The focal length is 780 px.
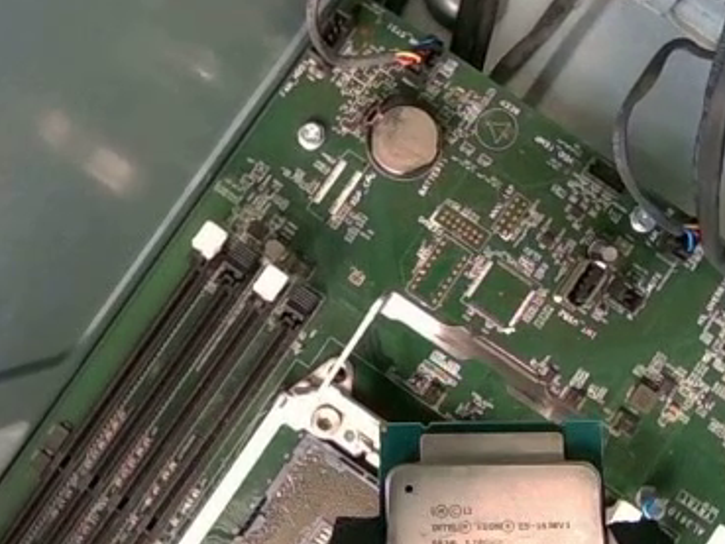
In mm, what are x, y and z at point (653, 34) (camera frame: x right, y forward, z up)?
(92, 235, 75)

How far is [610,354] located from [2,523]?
0.602 feet

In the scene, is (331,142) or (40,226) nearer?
(40,226)

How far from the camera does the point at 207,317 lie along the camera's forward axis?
231mm

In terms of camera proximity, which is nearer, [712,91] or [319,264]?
[712,91]

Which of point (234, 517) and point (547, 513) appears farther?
point (234, 517)

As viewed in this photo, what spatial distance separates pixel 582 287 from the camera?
0.707 feet

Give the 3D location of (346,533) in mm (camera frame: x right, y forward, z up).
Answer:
(-3, 140, -45)

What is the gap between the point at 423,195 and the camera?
22.7 centimetres

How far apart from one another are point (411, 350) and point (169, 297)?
7.2cm

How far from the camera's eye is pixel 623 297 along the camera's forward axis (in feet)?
0.727

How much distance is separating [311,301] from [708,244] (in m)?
0.107

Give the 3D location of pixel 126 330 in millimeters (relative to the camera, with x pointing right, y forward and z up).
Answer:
(-68, 233, -17)

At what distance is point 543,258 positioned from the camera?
0.739 ft

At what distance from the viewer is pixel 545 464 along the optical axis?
0.487 feet

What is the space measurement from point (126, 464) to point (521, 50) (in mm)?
172

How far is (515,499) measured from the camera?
0.482 feet

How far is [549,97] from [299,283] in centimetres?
9.8

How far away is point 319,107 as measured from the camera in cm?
22.9

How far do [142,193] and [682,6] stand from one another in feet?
0.567

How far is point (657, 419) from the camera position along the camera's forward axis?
224 mm
